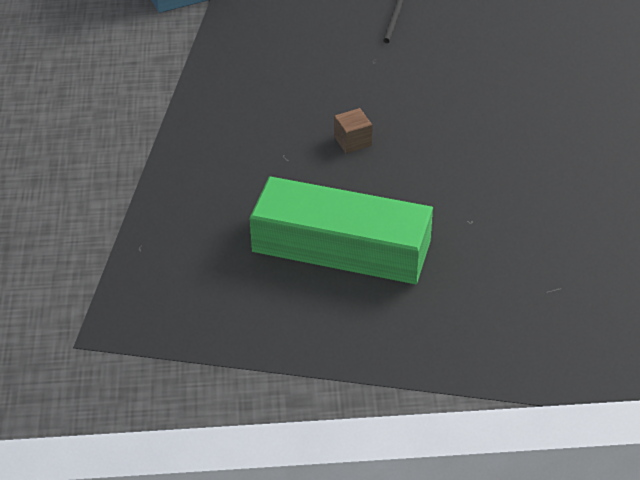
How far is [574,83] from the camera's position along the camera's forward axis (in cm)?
96.3

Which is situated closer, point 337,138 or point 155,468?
point 155,468

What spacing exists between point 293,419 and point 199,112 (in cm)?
29.3

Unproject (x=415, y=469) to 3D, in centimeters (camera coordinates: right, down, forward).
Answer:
(3.6, 8.8, 48.3)

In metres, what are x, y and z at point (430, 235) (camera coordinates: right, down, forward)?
(0.073, -0.003, 0.838)

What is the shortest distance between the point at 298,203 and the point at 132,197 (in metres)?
0.129

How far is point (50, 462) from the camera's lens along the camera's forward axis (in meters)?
0.477

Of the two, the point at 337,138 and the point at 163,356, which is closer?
the point at 163,356

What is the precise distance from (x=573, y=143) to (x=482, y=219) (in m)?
0.107

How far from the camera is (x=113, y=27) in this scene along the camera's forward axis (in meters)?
1.023

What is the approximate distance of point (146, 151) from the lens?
914 mm

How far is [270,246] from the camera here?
830mm

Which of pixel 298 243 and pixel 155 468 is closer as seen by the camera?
pixel 155 468

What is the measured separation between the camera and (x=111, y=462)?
477mm

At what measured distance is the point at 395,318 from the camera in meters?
0.797

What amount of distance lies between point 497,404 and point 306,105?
30.4 cm

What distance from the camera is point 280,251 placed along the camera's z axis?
0.830 metres
